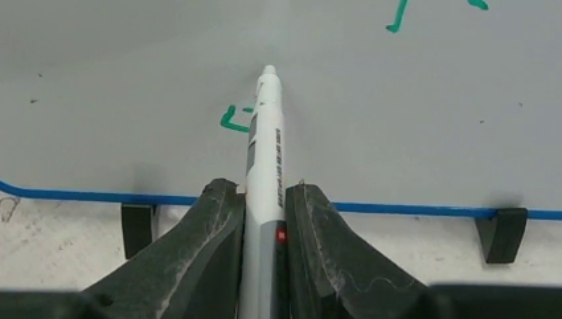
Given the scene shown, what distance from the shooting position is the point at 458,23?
18.0 cm

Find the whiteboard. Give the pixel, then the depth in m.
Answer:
[50, 60], 0.201 m

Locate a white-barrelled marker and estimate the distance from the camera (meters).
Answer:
(265, 144), 0.151 meters

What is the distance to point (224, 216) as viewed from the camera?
4.49 inches

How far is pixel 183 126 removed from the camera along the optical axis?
0.742ft

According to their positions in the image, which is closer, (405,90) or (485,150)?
(405,90)

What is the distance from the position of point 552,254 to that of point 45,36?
23.7 cm

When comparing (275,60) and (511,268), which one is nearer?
(275,60)

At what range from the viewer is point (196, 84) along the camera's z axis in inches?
8.17

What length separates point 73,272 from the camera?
26.6cm

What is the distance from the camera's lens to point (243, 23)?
0.606 ft

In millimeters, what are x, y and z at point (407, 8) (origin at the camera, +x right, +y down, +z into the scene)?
(40, -47, 177)

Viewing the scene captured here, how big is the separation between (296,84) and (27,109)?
10.6 cm

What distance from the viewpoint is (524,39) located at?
0.184m

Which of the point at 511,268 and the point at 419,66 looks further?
the point at 511,268

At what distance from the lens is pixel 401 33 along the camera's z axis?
0.606 ft

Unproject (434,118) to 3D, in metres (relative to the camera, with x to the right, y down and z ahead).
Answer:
(0.057, -0.016, 0.214)

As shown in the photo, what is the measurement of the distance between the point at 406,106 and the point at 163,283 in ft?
0.485

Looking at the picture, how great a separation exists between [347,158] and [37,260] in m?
0.152
